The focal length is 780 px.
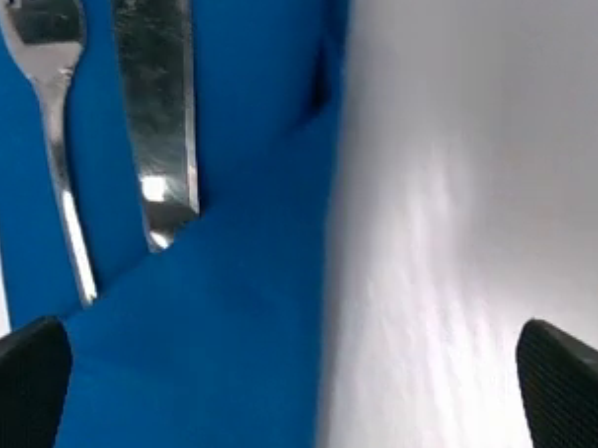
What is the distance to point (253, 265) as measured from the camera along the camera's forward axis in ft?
0.65

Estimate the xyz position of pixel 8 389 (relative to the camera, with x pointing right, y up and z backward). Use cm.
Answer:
(-4.4, -2.5, -11.7)

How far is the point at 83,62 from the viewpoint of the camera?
20.5cm

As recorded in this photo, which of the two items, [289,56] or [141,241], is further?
[141,241]

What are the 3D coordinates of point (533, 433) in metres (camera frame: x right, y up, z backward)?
(0.043, -0.038, -0.141)

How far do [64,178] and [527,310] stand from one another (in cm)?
12.8

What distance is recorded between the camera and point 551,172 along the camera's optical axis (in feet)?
0.57

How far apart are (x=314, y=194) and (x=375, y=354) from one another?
46 mm

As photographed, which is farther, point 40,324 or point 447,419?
point 447,419

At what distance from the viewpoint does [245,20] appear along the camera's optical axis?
0.18m

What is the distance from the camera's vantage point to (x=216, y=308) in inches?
8.08

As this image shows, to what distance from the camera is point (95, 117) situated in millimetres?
209

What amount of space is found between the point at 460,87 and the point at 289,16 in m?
0.04

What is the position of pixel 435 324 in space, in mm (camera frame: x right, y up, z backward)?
(34, -25, -192)

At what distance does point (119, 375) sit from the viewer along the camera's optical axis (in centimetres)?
22.3

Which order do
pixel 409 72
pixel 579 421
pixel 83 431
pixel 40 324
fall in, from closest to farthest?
pixel 579 421
pixel 40 324
pixel 409 72
pixel 83 431

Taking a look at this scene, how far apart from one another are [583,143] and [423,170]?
36mm

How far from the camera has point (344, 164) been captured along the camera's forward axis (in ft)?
0.63

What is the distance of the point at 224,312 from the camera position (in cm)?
20.5

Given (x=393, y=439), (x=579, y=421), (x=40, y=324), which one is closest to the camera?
(x=579, y=421)

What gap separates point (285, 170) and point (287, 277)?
0.091ft

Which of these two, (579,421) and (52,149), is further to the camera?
(52,149)

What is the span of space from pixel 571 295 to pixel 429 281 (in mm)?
33
